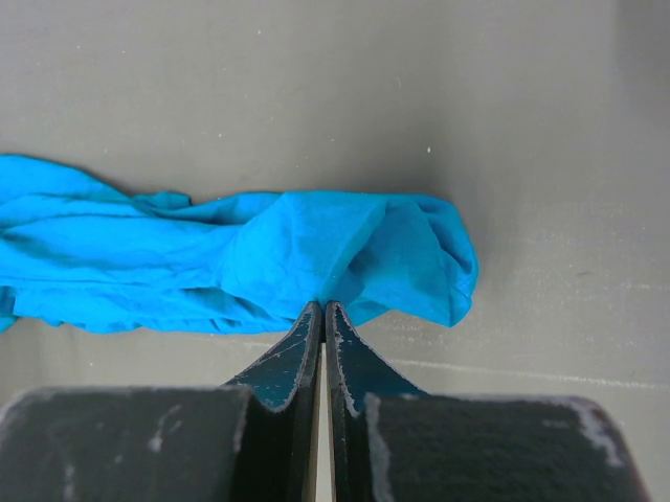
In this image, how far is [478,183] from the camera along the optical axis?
0.254 m

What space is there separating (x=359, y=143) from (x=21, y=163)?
34.9cm

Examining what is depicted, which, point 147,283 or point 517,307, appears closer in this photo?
point 517,307

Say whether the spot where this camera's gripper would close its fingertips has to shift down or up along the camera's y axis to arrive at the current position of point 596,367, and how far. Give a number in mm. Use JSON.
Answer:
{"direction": "down", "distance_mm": 48}

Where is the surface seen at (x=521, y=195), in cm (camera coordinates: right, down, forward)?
(11.3, -3.6, 24.6)

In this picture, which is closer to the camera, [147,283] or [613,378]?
[613,378]

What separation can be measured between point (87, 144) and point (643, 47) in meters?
0.426

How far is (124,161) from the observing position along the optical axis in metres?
0.363

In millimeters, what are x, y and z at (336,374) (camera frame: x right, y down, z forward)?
(0, 25, 85)

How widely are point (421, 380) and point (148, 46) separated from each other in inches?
13.46

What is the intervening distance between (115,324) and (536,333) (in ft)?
1.114

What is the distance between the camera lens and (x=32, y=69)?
0.392 metres

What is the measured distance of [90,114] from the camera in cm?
37.1

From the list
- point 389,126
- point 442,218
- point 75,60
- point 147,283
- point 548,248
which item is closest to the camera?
point 442,218

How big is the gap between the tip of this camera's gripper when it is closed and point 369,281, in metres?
0.045

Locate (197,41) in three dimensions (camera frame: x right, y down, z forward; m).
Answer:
(-0.107, -0.167, 0.317)

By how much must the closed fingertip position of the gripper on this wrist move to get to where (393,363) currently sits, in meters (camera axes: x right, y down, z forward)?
(0.045, 0.058, 0.144)

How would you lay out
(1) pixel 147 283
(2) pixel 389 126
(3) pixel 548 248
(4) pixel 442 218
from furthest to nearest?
1. (1) pixel 147 283
2. (2) pixel 389 126
3. (3) pixel 548 248
4. (4) pixel 442 218

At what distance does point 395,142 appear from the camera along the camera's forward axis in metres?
0.271

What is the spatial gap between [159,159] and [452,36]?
24.8 cm

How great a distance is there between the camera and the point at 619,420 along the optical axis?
0.799 feet

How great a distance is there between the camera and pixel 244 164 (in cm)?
31.6

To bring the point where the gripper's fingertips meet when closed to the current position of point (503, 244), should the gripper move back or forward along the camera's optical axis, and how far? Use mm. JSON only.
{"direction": "forward", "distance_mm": 105}

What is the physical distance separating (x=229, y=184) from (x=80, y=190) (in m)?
0.153

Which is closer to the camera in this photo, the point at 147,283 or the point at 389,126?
the point at 389,126

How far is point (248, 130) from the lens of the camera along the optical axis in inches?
12.24

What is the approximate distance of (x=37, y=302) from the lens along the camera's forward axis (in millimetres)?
367
